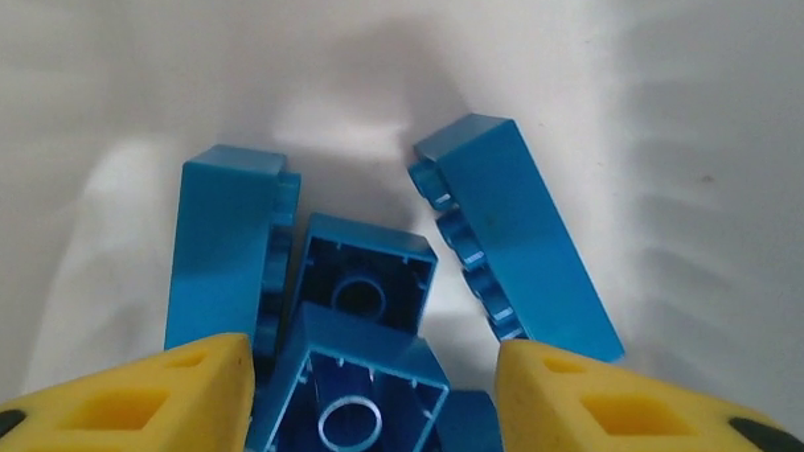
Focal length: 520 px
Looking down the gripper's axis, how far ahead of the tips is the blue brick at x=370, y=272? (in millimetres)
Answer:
33 millimetres.
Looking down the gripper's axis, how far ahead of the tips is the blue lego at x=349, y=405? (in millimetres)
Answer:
8 millimetres.
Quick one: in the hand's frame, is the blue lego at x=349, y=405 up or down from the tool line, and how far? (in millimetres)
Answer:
Down by 21 millimetres.
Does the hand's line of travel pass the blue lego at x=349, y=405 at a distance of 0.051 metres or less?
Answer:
Yes.
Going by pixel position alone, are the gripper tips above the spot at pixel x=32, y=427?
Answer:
Yes.
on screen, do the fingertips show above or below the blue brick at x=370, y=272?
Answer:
Below.
